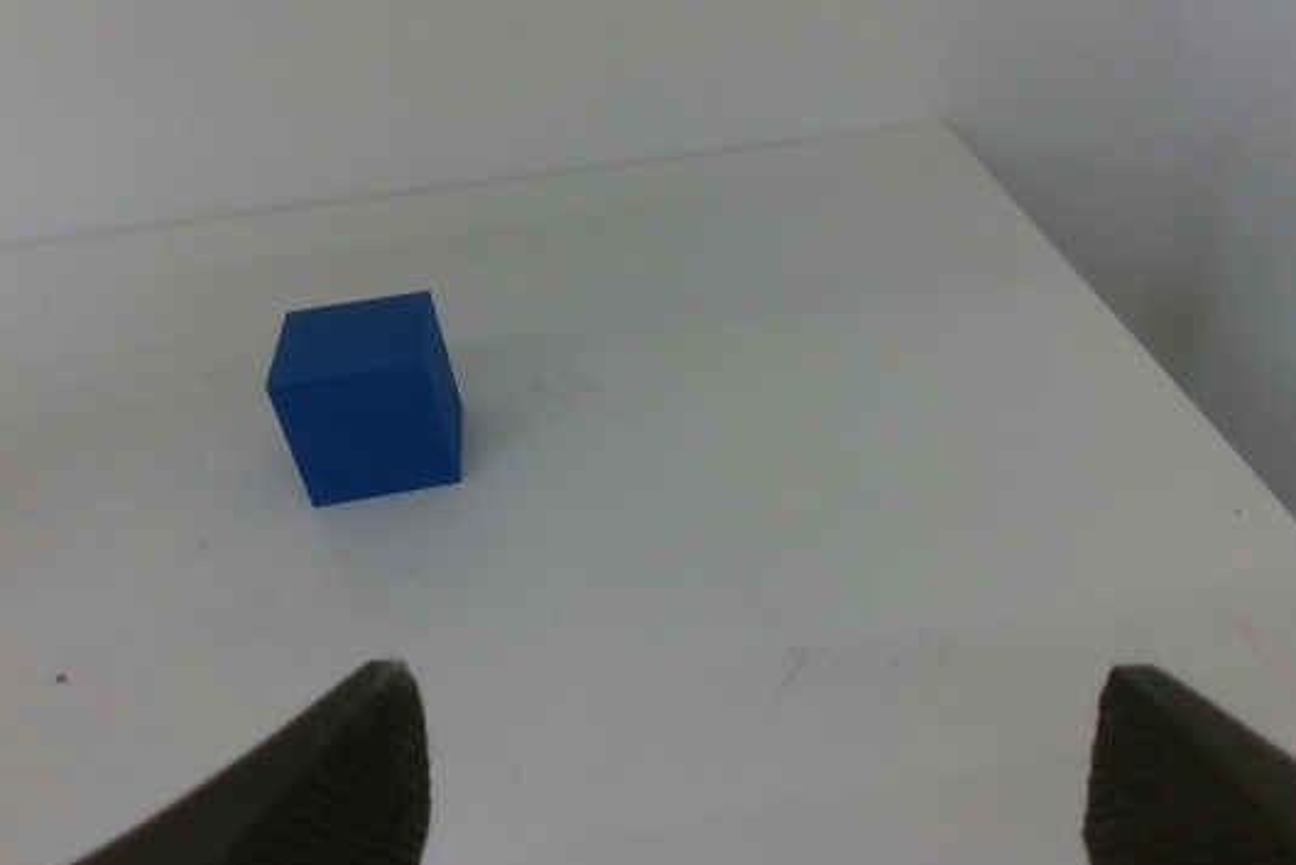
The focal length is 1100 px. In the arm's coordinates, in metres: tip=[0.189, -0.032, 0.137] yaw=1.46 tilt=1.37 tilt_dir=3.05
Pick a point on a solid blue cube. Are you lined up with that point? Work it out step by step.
Solid blue cube: at (363, 388)
Spot straight below the gripper: below the image
Gap right in the image ~ -0.124 m
Gap up in the image ~ 0.231 m
Image right, in the arm's axes = (cos(yaw), sin(yaw)) = (cos(1.46), sin(1.46)) = (0.111, 0.994)
Image up, in the arm's axes = (-sin(yaw), cos(yaw)) = (-0.994, 0.111)
Move = gap right * image right + gap up * image up = -0.124 * (0.111, 0.994) + 0.231 * (-0.994, 0.111) = (-0.243, -0.098) m
Target = tip + move = (0.189, -0.032) + (-0.243, -0.098) = (-0.054, -0.130) m
Distance to move = sqrt((-0.243)**2 + (-0.098)**2) = 0.262 m
Lined up (within 0.02 m)? 0.262 >= 0.02, so no
